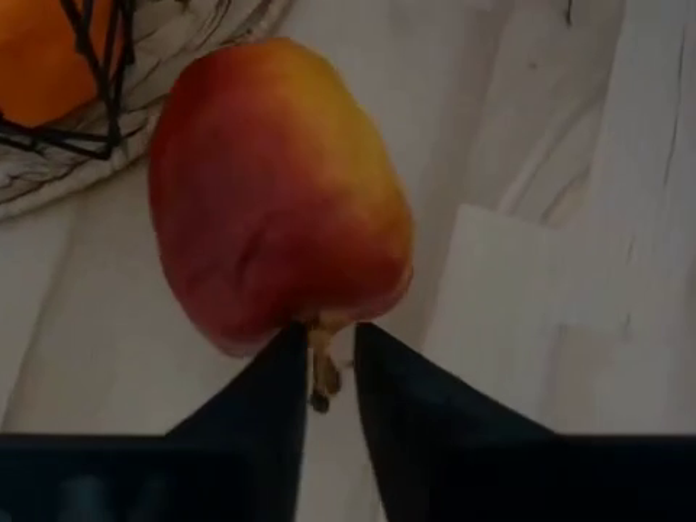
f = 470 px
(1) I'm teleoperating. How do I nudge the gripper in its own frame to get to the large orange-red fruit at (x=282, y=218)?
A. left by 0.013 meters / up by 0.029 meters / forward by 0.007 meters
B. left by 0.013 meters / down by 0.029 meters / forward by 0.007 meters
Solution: A
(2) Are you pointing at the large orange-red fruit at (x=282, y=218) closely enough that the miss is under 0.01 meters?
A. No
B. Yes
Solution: A
